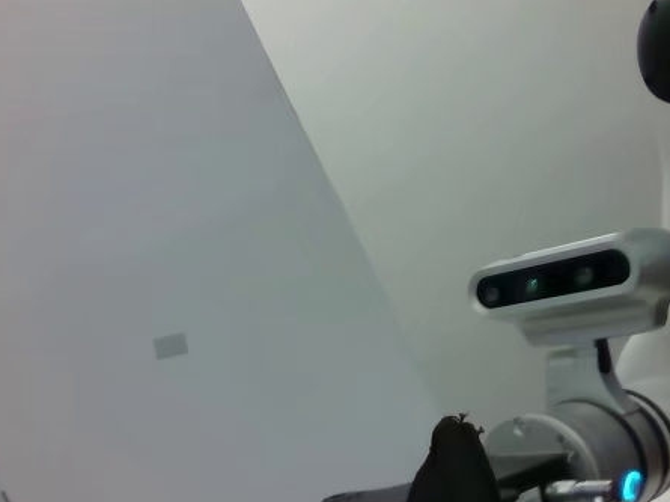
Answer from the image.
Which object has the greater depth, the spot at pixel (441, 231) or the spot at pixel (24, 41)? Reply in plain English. In this photo, of the spot at pixel (441, 231) and the spot at pixel (24, 41), the more distant one is the spot at pixel (441, 231).
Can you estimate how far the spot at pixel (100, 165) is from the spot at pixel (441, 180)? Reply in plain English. The estimated distance from the spot at pixel (100, 165) to the spot at pixel (441, 180) is 146.3 centimeters.
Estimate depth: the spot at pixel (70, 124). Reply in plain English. The z-distance from the camera to the spot at pixel (70, 124) is 84.2 centimeters.
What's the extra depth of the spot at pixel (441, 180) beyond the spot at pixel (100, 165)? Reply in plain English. Along the optical axis, the spot at pixel (441, 180) lies beyond the spot at pixel (100, 165) by 138.1 centimeters.
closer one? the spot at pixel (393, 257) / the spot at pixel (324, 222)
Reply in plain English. Comparing how far the spot at pixel (393, 257) and the spot at pixel (324, 222) are from the camera, the nearer is the spot at pixel (324, 222).
